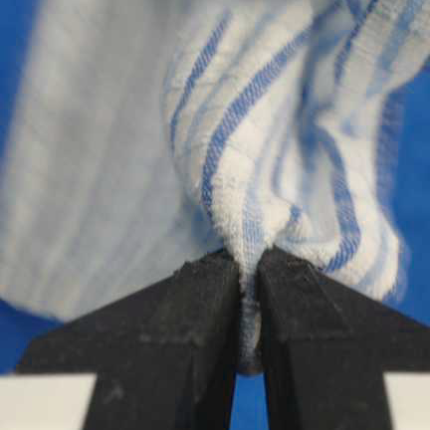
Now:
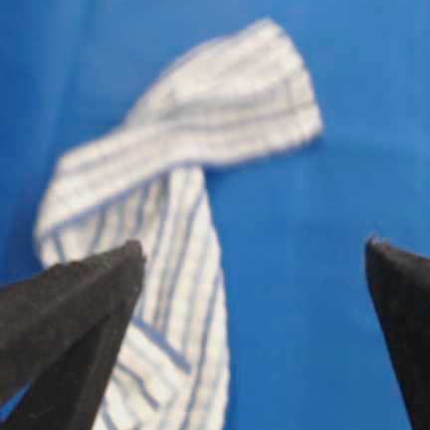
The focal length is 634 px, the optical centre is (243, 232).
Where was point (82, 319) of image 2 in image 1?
on the gripper
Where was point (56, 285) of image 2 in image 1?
on the gripper
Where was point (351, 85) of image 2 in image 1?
out of view
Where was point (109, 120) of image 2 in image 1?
out of view
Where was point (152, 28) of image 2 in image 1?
out of view
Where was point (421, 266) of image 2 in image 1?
on the gripper
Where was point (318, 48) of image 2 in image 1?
out of view
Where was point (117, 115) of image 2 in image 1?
out of view
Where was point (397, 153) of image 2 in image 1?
out of view
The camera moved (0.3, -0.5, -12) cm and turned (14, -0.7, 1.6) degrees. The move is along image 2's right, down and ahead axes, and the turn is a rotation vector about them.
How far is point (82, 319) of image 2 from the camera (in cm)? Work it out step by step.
Match in image 1: it moves with the camera, so can't triangulate
Depth ≈ 12.5 cm
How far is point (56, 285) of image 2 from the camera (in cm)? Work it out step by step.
Match in image 1: it moves with the camera, so can't triangulate
Depth ≈ 12.4 cm
